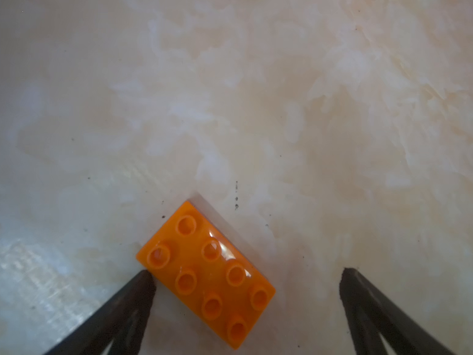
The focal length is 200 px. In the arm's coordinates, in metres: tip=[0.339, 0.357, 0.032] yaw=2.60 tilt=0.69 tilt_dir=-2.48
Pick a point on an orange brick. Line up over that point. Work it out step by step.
Orange brick: at (208, 274)
Where the gripper would land: (246, 282)
Gap right in the image ~ -0.018 m
Gap up in the image ~ 0.004 m
Image right, in the arm's axes = (cos(yaw), sin(yaw)) = (cos(2.60), sin(2.60)) = (-0.857, 0.516)
Image up, in the arm's axes = (-sin(yaw), cos(yaw)) = (-0.516, -0.857)
Move = gap right * image right + gap up * image up = -0.018 * (-0.857, 0.516) + 0.004 * (-0.516, -0.857) = (0.013, -0.013) m
Target = tip + move = (0.339, 0.357) + (0.013, -0.013) = (0.352, 0.344) m
Distance to move = sqrt(0.013**2 + (-0.013)**2) = 0.018 m
Lined up before moving (within 0.02 m)? 0.018 < 0.02, so yes
